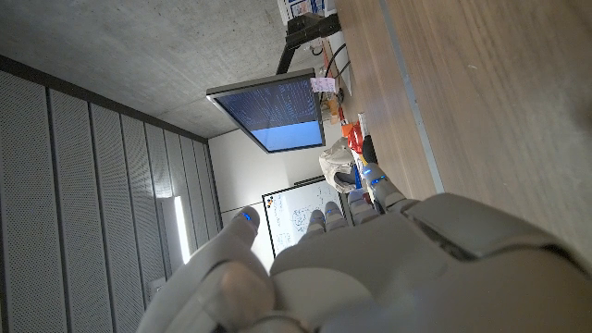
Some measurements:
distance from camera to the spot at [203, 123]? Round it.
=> Approx. 213 cm
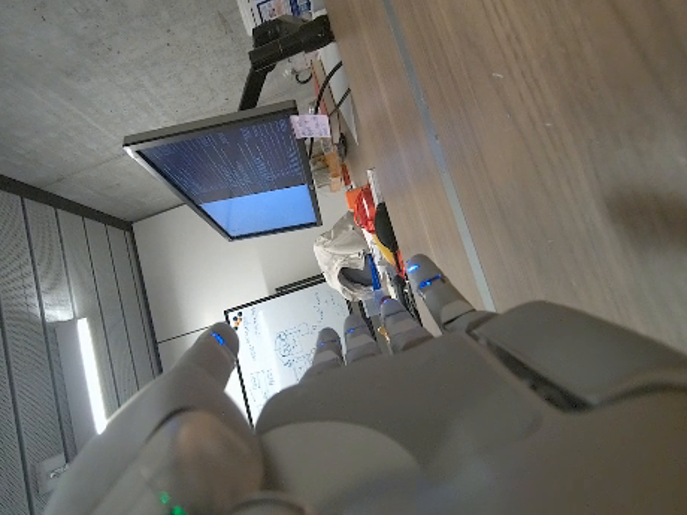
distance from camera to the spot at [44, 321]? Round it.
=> Approx. 141 cm
